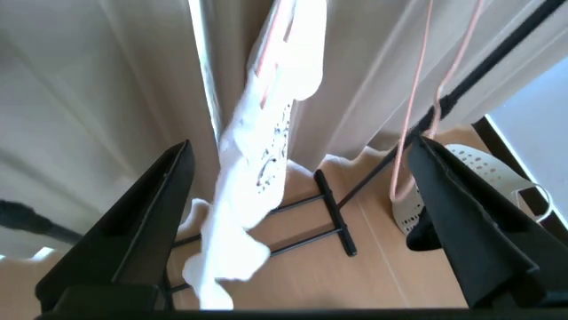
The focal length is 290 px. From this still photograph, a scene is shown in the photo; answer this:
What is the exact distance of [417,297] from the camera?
116.7 centimetres

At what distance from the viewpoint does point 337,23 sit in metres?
0.606

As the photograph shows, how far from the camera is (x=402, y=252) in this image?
123.9 centimetres

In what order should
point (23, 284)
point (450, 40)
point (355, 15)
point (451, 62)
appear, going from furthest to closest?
point (23, 284) → point (451, 62) → point (450, 40) → point (355, 15)

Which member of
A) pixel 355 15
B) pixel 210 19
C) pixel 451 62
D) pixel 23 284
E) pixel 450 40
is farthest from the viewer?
pixel 23 284

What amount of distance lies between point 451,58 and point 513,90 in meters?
0.672

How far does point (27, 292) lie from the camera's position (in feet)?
3.460

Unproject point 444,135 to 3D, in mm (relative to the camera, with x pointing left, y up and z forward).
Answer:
(-879, 130, 1541)

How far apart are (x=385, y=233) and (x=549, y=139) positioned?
0.826 m

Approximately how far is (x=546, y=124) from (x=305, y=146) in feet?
3.513

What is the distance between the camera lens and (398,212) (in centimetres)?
125.9

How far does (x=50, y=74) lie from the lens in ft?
1.355

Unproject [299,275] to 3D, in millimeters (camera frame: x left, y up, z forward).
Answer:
(-80, -459, 1160)

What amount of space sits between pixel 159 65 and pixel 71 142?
0.246 m

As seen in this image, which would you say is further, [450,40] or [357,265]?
[357,265]

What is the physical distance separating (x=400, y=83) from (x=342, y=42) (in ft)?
1.065

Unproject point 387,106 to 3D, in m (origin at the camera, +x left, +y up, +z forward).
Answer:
(-0.367, 0.183, 0.989)

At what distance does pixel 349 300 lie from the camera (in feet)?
3.737

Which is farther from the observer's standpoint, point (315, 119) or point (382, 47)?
point (315, 119)

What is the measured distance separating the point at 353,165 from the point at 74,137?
3.696 ft

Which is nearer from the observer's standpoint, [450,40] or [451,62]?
[450,40]

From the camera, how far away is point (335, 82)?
0.776 m

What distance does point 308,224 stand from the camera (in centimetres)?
124.8
